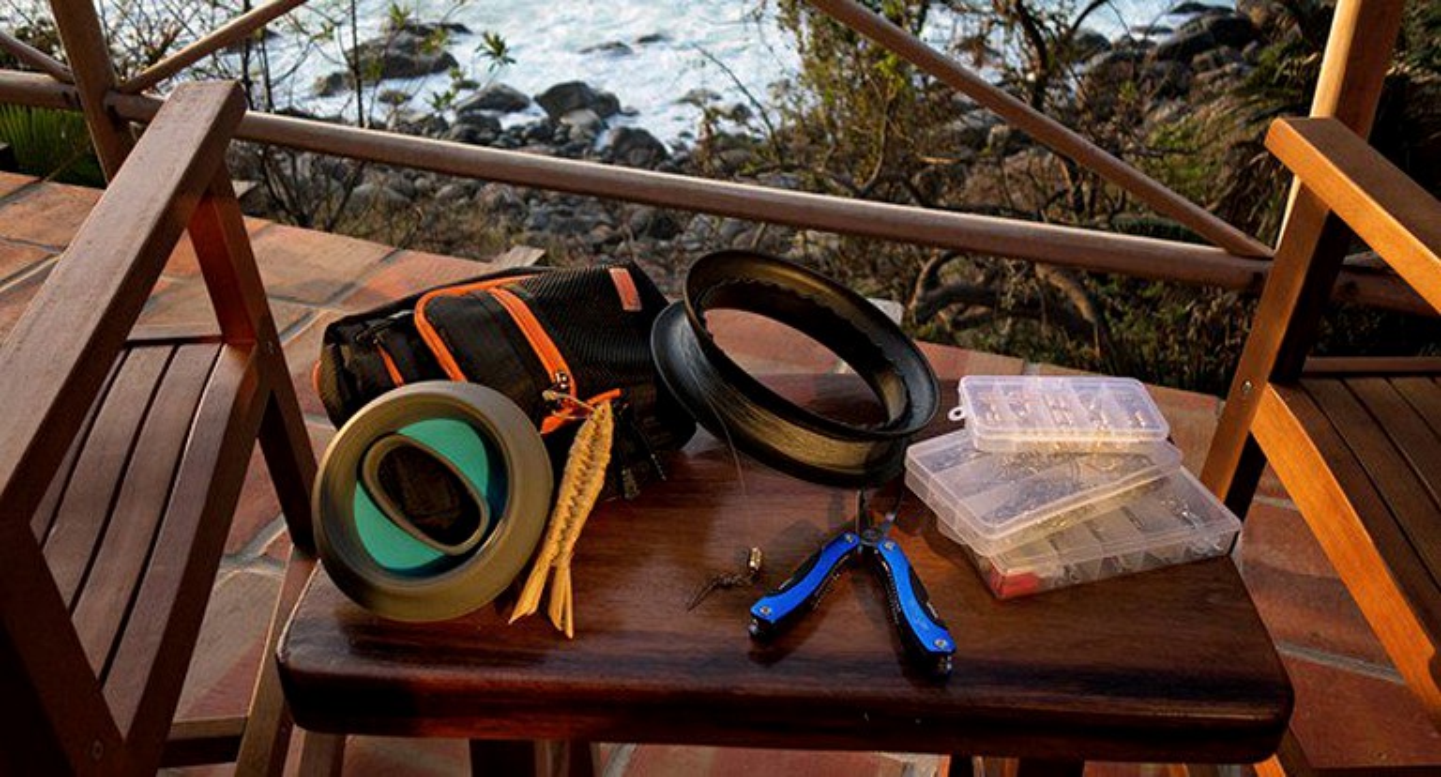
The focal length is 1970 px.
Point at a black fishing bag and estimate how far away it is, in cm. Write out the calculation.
Position in the image: (522, 357)
Edges: (327, 331), (683, 410)
Apparent span = sqrt((683 - 327)^2 + (410 - 331)^2) = 365 px
Physical span: about 26.2 cm
Depth = focal length * physical span / apparent span = 1970 * 26.2 / 365 = 141.4 cm
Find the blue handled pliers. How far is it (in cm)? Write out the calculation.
Position in the image: (890, 573)
Edges: (792, 573), (950, 633)
Apparent span = sqrt((950 - 792)^2 + (633 - 573)^2) = 169 px
Physical span: about 11.1 cm
Depth = focal length * physical span / apparent span = 1970 * 11.1 / 169 = 129.4 cm
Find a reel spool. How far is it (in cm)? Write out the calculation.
Position in the image: (432, 500)
Edges: (348, 595), (516, 406)
Apparent span = sqrt((516 - 348)^2 + (595 - 406)^2) = 253 px
Physical span: about 16.4 cm
Depth = focal length * physical span / apparent span = 1970 * 16.4 / 253 = 127.7 cm
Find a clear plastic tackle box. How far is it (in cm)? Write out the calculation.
Position in the image: (1117, 537)
Edges: (982, 575), (1229, 511)
Apparent span = sqrt((1229 - 982)^2 + (575 - 511)^2) = 255 px
Physical span: about 17.5 cm
Depth = focal length * physical span / apparent span = 1970 * 17.5 / 255 = 135.2 cm
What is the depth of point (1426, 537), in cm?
144.4
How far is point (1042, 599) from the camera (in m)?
1.318
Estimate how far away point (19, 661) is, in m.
1.147
